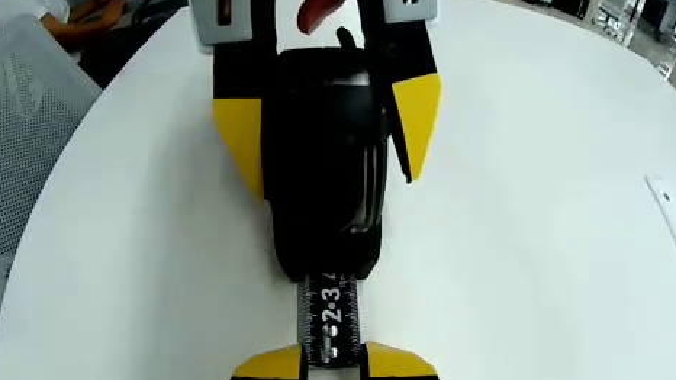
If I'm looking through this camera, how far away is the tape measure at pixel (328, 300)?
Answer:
Estimated at 12.3 cm.
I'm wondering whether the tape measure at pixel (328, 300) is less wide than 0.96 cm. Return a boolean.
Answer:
false
